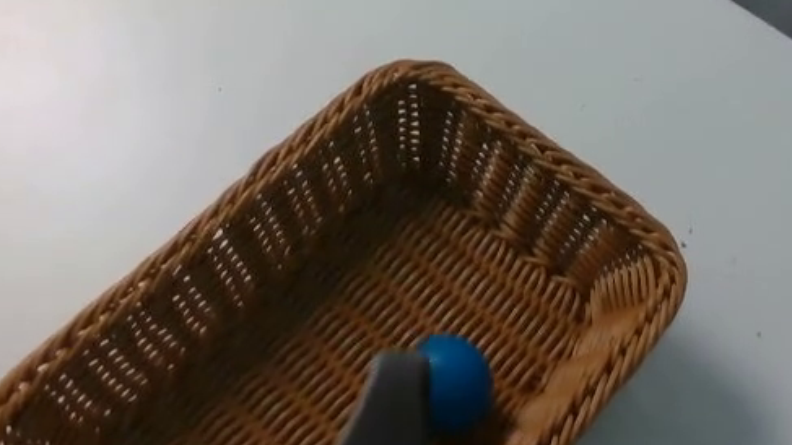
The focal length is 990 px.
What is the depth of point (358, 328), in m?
0.506
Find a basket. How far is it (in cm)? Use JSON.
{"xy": [521, 127], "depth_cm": 50.6}
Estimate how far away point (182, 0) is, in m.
0.638
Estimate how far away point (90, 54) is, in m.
0.612
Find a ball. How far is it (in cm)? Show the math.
Position in the image: (452, 382)
Endpoints: (449, 335), (466, 431)
Apparent size = √((466 − 449)² + (431 − 335)²) = 97 px
Real size ≈ 4.4 cm
Distance from the camera = focal length × real size ÷ apparent size = 990 × 4.4 ÷ 97 = 44.9 cm
